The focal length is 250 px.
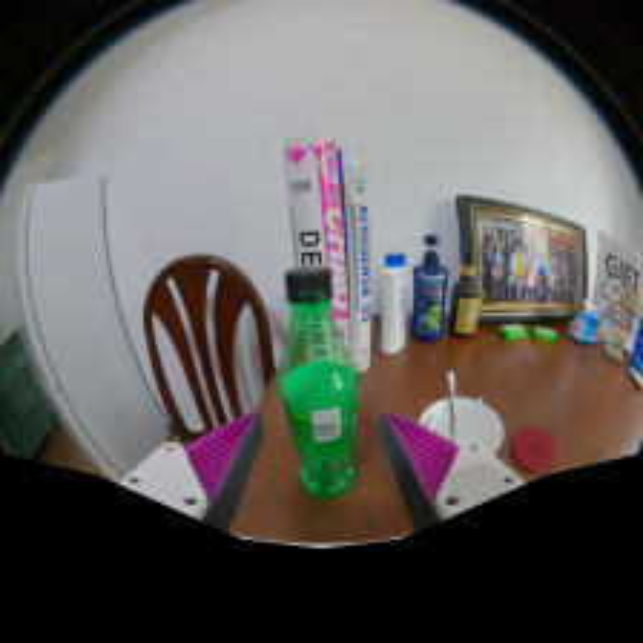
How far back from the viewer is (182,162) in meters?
0.602

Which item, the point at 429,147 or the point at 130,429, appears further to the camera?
the point at 130,429

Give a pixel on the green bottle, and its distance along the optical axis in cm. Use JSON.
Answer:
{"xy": [320, 394], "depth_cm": 16.4}

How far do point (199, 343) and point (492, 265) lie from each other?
2.798ft

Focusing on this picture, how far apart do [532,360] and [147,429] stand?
62.08 inches

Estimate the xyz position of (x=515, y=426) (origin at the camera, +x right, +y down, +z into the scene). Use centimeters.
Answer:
(29.9, 16.4, 27.1)

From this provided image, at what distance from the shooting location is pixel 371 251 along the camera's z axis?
661mm

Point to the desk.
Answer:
(575, 403)

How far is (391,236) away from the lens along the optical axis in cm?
63.8

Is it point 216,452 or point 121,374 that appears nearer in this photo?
point 216,452

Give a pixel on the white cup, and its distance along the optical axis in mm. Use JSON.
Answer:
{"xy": [460, 429], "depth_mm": 231}

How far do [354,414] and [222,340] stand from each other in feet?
1.814

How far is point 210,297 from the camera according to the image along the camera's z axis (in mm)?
635

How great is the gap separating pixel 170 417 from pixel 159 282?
45.2 centimetres

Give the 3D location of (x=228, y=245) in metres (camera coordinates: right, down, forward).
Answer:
(-0.286, -0.229, 0.706)

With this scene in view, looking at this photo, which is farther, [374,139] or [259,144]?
[259,144]

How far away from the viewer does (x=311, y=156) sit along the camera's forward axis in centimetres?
24.9

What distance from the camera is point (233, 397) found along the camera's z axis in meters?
0.705

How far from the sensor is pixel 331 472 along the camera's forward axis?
0.689 ft

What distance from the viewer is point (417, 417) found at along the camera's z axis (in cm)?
34.2
